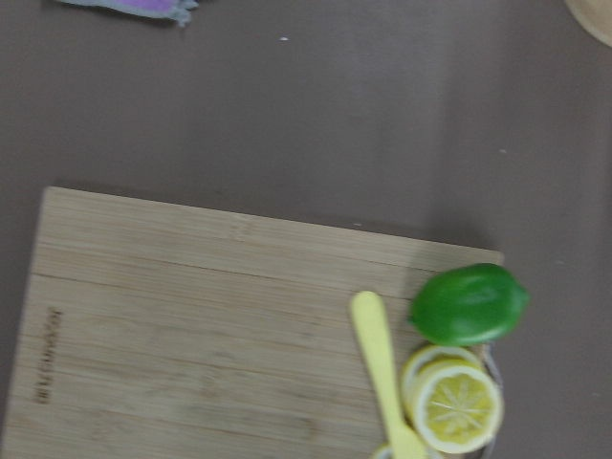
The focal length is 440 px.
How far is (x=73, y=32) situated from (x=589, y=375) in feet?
1.507

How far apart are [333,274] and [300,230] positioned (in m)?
0.038

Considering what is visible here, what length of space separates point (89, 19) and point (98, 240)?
167 millimetres

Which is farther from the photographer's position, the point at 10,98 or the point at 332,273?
the point at 10,98

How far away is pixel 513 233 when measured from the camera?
1.057 ft

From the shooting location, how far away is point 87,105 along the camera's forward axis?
0.332 meters

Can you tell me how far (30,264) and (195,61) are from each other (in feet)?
0.645

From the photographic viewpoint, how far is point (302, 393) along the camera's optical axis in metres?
0.311

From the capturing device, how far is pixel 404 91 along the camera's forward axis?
1.065 ft

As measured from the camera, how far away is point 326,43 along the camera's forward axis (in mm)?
326

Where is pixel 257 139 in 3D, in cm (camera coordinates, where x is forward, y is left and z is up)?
(32.8, 3.7, 6.6)

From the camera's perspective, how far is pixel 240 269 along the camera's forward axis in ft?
1.023

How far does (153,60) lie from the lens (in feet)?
1.083

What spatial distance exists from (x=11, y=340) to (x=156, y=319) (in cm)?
11.9

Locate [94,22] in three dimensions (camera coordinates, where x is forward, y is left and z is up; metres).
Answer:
(0.331, 0.160, 0.154)

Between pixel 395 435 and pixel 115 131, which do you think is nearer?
pixel 395 435

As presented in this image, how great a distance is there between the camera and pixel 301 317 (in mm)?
311

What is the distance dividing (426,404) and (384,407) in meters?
0.028

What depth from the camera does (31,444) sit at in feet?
1.031

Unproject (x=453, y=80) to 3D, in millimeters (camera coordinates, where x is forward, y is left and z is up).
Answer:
(324, -107, 108)

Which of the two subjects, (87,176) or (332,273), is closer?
(332,273)
